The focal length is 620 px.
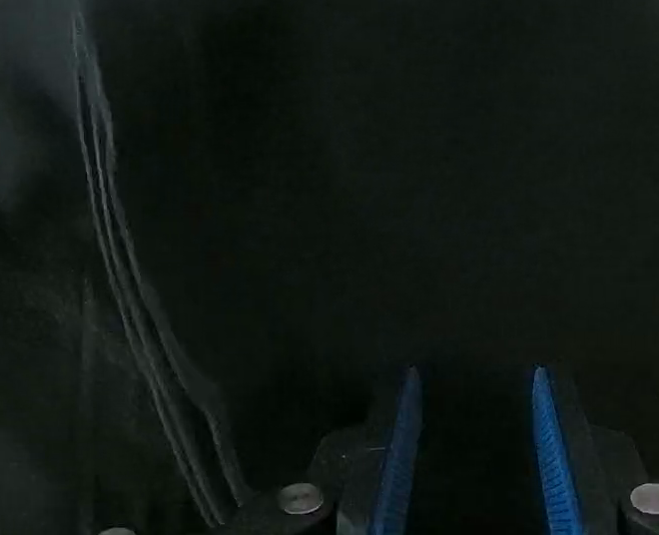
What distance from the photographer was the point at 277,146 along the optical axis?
186 mm

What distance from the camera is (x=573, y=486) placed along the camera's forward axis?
8.0 centimetres

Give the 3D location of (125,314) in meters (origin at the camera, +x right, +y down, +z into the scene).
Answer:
(-0.058, 0.013, 0.165)

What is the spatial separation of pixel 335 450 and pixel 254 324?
7.6 cm

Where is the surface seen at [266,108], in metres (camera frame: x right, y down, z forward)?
(-0.021, -0.049, 0.190)

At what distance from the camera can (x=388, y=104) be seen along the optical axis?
0.197 metres

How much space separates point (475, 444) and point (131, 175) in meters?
0.125

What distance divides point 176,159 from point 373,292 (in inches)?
2.80

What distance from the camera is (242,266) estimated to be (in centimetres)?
17.2

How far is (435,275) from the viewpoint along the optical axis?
0.591 ft

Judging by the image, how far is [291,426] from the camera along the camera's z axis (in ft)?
0.516

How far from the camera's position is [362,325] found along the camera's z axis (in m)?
0.171

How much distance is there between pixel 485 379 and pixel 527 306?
0.028m

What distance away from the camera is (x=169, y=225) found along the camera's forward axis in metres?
0.173

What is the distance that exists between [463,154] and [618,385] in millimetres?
91

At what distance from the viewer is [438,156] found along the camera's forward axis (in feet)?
0.637

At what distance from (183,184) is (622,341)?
0.147 metres

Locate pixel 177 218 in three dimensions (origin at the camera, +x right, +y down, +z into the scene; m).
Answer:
(-0.044, -0.013, 0.174)
